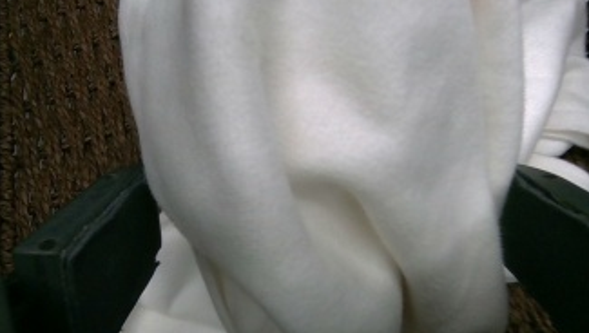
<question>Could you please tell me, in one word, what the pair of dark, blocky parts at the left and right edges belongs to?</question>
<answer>Gripper</answer>
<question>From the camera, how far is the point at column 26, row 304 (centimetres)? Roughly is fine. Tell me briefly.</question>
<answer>Estimated at 6 centimeters.</answer>
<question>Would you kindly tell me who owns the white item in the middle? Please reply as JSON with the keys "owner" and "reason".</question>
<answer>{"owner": null, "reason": "The photo can't show who owns the white item."}</answer>
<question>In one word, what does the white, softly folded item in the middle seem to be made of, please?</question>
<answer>Fabric</answer>
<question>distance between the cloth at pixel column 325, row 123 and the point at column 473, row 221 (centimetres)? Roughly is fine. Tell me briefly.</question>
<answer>Somewhere around 3 centimeters.</answer>
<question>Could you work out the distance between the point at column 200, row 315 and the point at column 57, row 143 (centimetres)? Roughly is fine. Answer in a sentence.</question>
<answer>I'd say 10 centimeters.</answer>
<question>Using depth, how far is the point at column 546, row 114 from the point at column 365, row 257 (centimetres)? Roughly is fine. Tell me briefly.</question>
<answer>About 10 centimeters apart.</answer>
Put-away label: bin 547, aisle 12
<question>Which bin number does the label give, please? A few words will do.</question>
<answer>Bin 547</answer>
